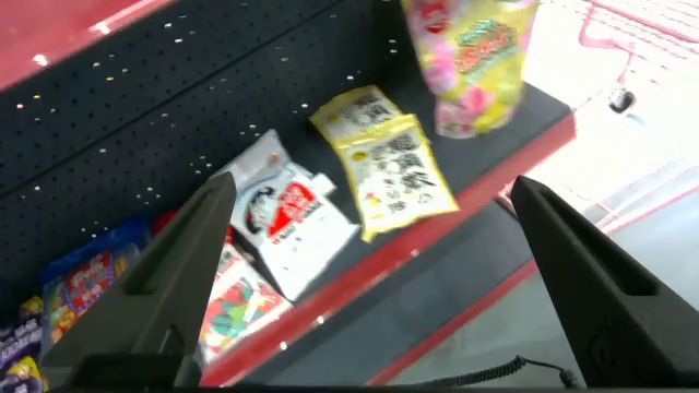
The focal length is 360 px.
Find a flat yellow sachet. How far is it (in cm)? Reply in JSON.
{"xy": [399, 174], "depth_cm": 52.3}
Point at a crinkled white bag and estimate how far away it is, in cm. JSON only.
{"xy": [291, 213], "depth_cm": 50.9}
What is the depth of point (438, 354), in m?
0.868
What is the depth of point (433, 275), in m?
0.859
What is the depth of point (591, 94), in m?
1.077
